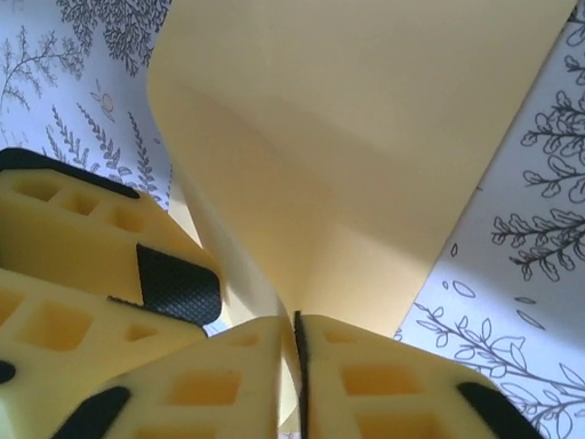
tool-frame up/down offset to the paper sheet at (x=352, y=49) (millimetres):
up by 53
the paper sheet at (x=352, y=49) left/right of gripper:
right
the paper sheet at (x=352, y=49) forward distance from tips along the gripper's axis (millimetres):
32
